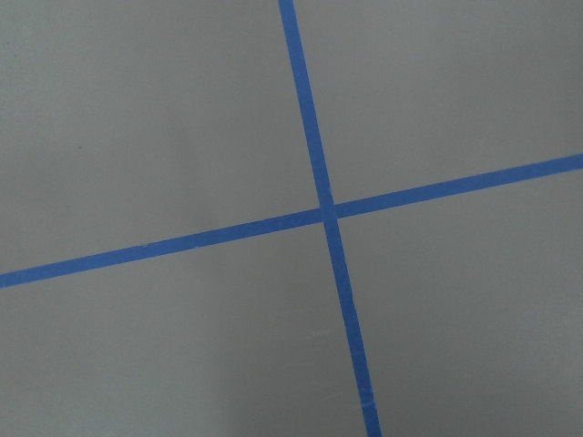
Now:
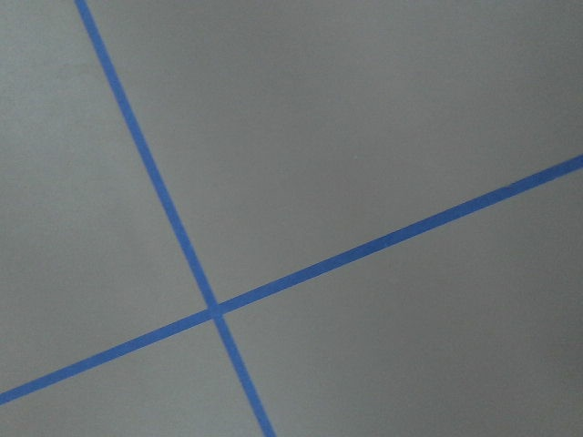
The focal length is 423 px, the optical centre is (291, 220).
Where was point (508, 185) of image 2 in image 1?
[148, 244]
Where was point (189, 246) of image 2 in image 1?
out of view
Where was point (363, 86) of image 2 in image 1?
[15, 100]
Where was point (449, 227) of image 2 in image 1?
[79, 278]
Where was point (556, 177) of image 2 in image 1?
[199, 247]
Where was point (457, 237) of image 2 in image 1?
[86, 290]
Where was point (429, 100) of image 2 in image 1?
[81, 132]
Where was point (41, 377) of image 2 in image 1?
out of view
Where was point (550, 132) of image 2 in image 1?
[202, 196]
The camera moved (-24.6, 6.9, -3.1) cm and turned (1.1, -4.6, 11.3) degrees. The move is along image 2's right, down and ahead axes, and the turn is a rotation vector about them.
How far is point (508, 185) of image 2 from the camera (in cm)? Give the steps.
In image 1: (148, 244)
Lens distortion: small
With the camera's turn undone = (148, 244) rotated by (-1.1, 4.6, -11.3) degrees = (193, 275)
Disparity in x = 193 − 508 = -315 px
Pixels from centre = 193 − 291 = -98 px
Depth = (focal length × move right − pixels from centre × move ahead) / disparity = (423 × (-24.6) − (-98) × (-3.1)) / (-315) = (-10405.8 − 303.8) / (-315) = -10709.6 / (-315) = 34.0 cm
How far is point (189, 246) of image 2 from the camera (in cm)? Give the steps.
In image 1: out of view, so can't triangulate
Estimated depth ≈ 37.2 cm
